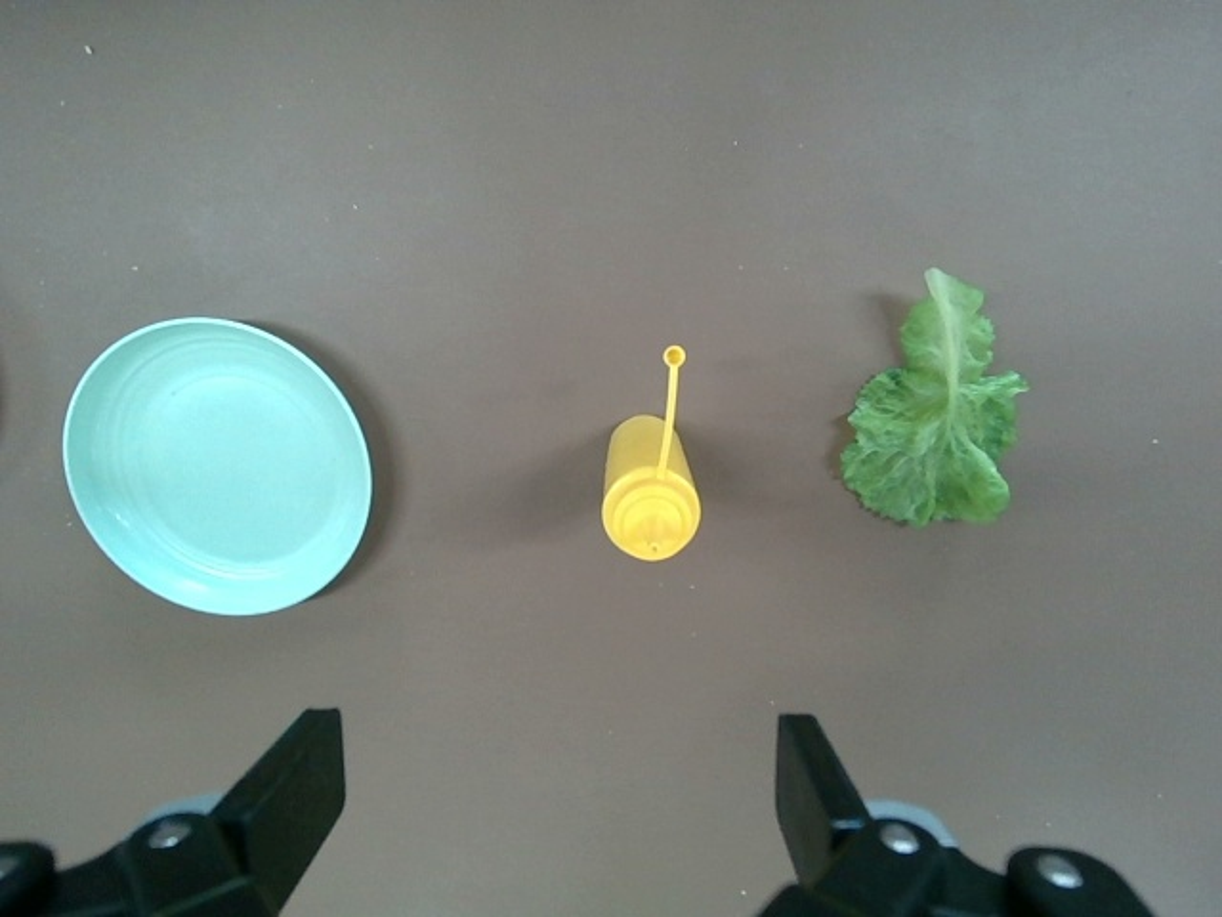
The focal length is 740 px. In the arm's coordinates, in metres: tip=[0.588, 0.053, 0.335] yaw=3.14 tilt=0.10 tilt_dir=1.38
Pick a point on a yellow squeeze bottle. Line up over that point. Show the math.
Yellow squeeze bottle: pixel (652, 501)
Where the gripper would land: (600, 466)
Offset right in the image ≈ 0.026 m
Offset up in the image ≈ 0.001 m
Image right, in the arm's axes = (cos(yaw), sin(yaw)) = (cos(3.14), sin(3.14)) = (-1.000, 0.002)
Image up, in the arm's axes = (-sin(yaw), cos(yaw)) = (-0.002, -1.000)
Move = offset right · image right + offset up · image up = 0.026 · (-1.000, 0.002) + 0.001 · (-0.002, -1.000) = (-0.026, -0.001) m
New position = tip + move = (0.588, 0.053) + (-0.026, -0.001) = (0.562, 0.052) m
Length of the move = √((-0.026)² + (-0.001)²) = 0.026 m
Lined up already (within 0.02 m)? 0.026 ≥ 0.02, so no
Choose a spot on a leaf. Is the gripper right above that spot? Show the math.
Leaf: pixel (936, 428)
Where the gripper would land: (600, 466)
Offset right in the image ≈ 0.212 m
Offset up in the image ≈ 0.010 m
Image right, in the arm's axes = (cos(yaw), sin(yaw)) = (cos(3.14), sin(3.14)) = (-1.000, 0.002)
Image up, in the arm's axes = (-sin(yaw), cos(yaw)) = (-0.002, -1.000)
Move = offset right · image right + offset up · image up = 0.212 · (-1.000, 0.002) + 0.010 · (-0.002, -1.000) = (-0.212, -0.010) m
New position = tip + move = (0.588, 0.053) + (-0.212, -0.010) = (0.376, 0.043) m
Length of the move = √((-0.212)² + (-0.010)²) = 0.212 m
Lined up (within 0.02 m)? 0.212 ≥ 0.02, so no
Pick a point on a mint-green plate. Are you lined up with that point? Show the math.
Mint-green plate: pixel (218, 457)
Where the gripper would land: (600, 466)
Offset right in the image ≈ -0.257 m
Offset up in the image ≈ -0.004 m
Image right, in the arm's axes = (cos(yaw), sin(yaw)) = (cos(3.14), sin(3.14)) = (-1.000, 0.002)
Image up, in the arm's axes = (-sin(yaw), cos(yaw)) = (-0.002, -1.000)
Move = offset right · image right + offset up · image up = -0.257 · (-1.000, 0.002) + (-0.004) · (-0.002, -1.000) = (0.257, 0.003) m
New position = tip + move = (0.588, 0.053) + (0.257, 0.003) = (0.845, 0.056) m
Length of the move = √(0.257² + 0.003²) = 0.257 m
Lined up (within 0.02 m)? 0.257 ≥ 0.02, so no
